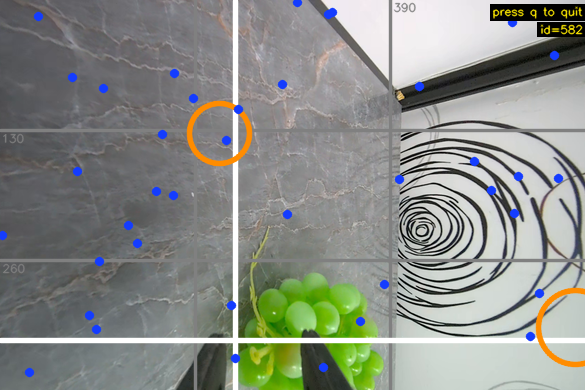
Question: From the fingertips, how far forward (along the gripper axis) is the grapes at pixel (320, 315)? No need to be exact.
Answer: 38 mm

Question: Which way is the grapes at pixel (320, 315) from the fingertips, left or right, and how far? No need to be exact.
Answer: right by 36 mm

